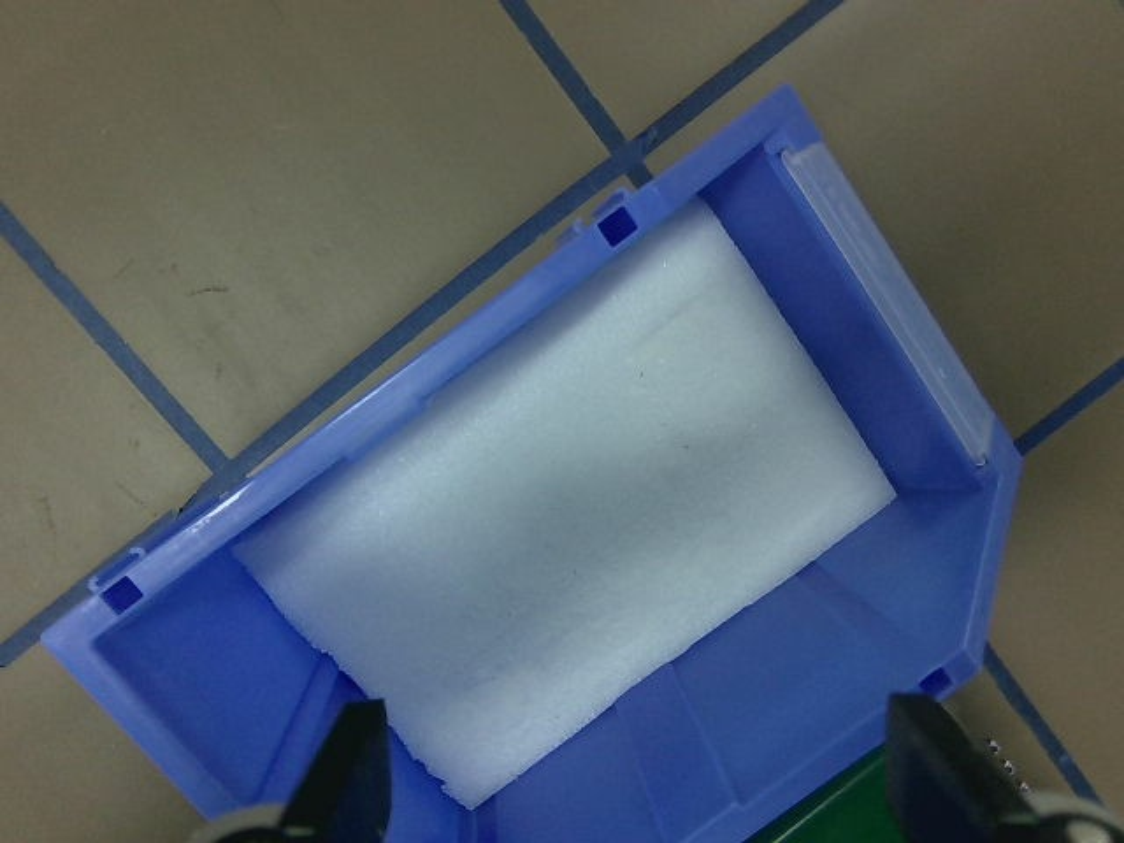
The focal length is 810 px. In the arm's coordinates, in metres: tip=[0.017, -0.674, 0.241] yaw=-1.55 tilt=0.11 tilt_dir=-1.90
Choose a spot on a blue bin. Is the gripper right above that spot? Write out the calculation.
Blue bin: at (740, 727)
Spot straight below the gripper: (546, 485)
Offset right in the image ≈ 0.069 m
Offset up in the image ≈ -0.082 m
Image right, in the arm's axes = (cos(yaw), sin(yaw)) = (cos(-1.55), sin(-1.55)) = (0.021, -1.000)
Image up, in the arm's axes = (-sin(yaw), cos(yaw)) = (1.000, 0.021)
Move = offset right × image right + offset up × image up = 0.069 × (0.021, -1.000) + (-0.082) × (1.000, 0.021) = (-0.081, -0.071) m
Target = tip + move = (0.017, -0.674) + (-0.081, -0.071) = (-0.064, -0.745) m
Distance to move = √((-0.081)² + (-0.071)²) = 0.108 m
Lined up (within 0.02 m)? 0.108 ≥ 0.02, so no
